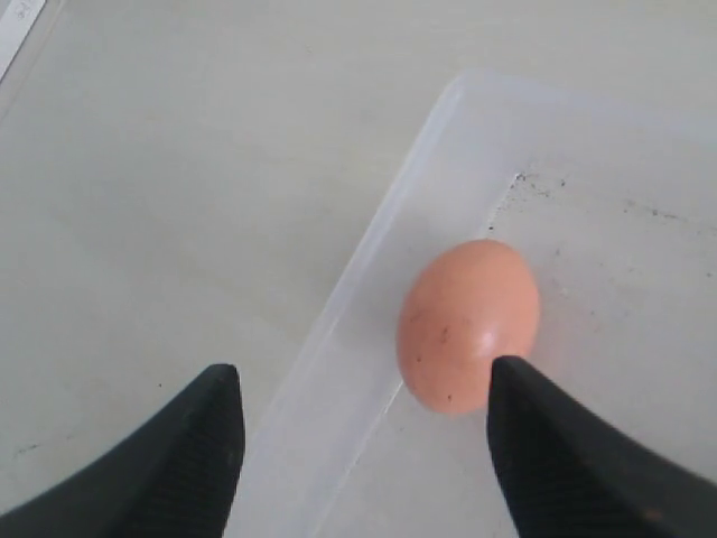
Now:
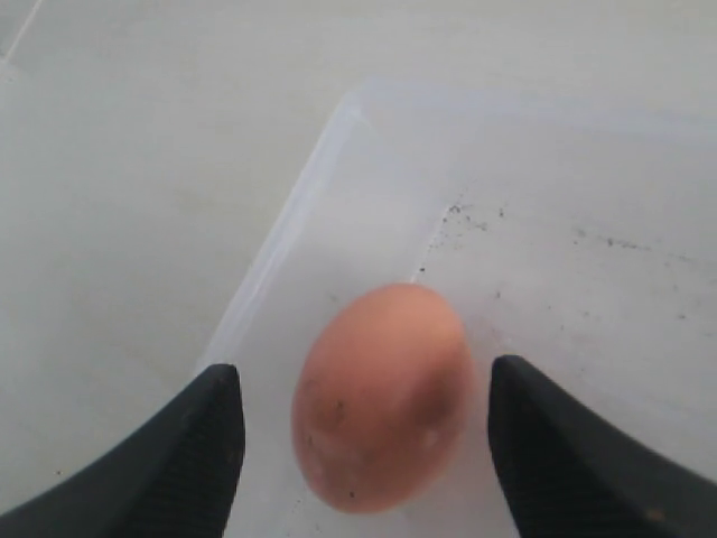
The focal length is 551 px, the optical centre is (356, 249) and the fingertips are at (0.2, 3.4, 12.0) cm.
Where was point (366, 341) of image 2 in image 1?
[462, 284]
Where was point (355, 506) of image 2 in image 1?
[450, 407]
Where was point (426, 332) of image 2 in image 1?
[511, 279]
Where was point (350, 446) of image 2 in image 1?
[451, 362]
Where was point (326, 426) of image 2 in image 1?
[432, 347]
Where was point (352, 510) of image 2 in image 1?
[445, 410]
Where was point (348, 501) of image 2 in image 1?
[446, 403]
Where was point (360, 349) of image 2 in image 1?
[458, 290]
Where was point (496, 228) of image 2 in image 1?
[558, 195]
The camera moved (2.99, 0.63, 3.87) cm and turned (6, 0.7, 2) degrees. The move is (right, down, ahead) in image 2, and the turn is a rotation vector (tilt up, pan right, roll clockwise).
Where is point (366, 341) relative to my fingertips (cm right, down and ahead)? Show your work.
In image 1: (462, 284)
Lens distortion: small
Corrected for the turn = (462, 284) rotated by (-6, -0.7, -2) degrees = (458, 339)
Shift in x = 458 − 366 = 92 px
Pixels from centre = 458 − 356 = 102 px
Depth = (focal length × move right − pixels from centre × move ahead) ÷ shift = (551 × 2.99 − 102 × 3.87) ÷ 92 = (1647.49 − 394.74) ÷ 92 = 1252.75 ÷ 92 = 13.6 cm
Right of the camera = (x − centre x) × depth ÷ focal length = (366 − 356) × 13.6 ÷ 551 = 0.2 cm
Down from the camera = (y − centre y) × depth ÷ focal length = (341 − 249) × 13.6 ÷ 551 = 2.3 cm
Offset = (right, down, depth) − fingertips = (0.2, 2.3, 13.6) − (0.2, 3.4, 12.0) = (0.0, -1.1, 1.6) cm
Would the fingertips close on that exact spot? no
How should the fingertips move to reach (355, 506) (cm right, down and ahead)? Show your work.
In image 1: (450, 407)
Lens distortion: small
Corrected for the turn = (450, 407) rotated by (-6, -0.7, -2) degrees = (453, 468)
Shift in x = 453 − 355 = 98 px
Pixels from centre = 453 − 356 = 97 px
Depth = (focal length × move right − pixels from centre × move ahead) ÷ shift = (551 × 2.99 − 97 × 3.87) ÷ 98 = (1647.49 − 375.39) ÷ 98 = 1272.1 ÷ 98 = 13.0 cm
Right of the camera = (x − centre x) × depth ÷ focal length = (355 − 356) × 13.0 ÷ 551 = 0.0 cm
Down from the camera = (y − centre y) × depth ÷ focal length = (506 − 249) × 13.0 ÷ 551 = 6.1 cm
Offset = (right, down, depth) − fingertips = (0.0, 6.1, 13.0) − (0.2, 3.4, 12.0) = (-0.2, 2.7, 1.0) cm
Would the fingertips close on that exact spot? no
